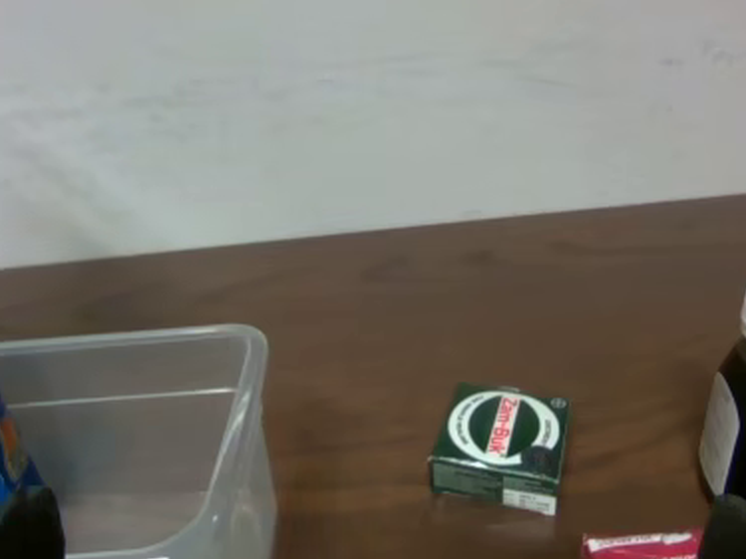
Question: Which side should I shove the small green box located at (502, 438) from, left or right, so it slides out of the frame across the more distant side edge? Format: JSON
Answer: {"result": "right"}

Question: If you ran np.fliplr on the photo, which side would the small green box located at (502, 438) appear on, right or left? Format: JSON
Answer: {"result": "left"}

